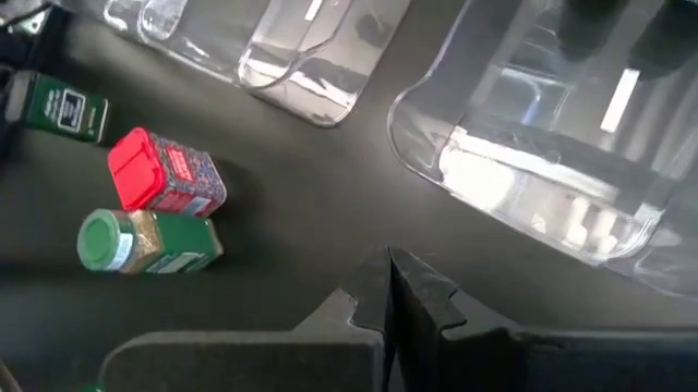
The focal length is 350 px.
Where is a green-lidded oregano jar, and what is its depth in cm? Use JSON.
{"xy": [139, 241], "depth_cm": 27.0}
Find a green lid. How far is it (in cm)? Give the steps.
Pixel: (105, 237)
Opposite edges: (105, 209), (105, 270)
Span in pixels = 270 − 209 = 61 px
Physical span ≈ 4.6 cm
Distance from the camera = focal length × physical span / span in pixels = 350 × 4.6 / 61 = 26.4 cm
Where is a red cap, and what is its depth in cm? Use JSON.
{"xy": [134, 162], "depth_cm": 29.9}
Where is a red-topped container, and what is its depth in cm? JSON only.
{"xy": [166, 175], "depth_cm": 29.6}
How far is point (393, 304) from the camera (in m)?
0.084
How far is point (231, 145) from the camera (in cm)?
37.8
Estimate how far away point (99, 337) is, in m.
0.403
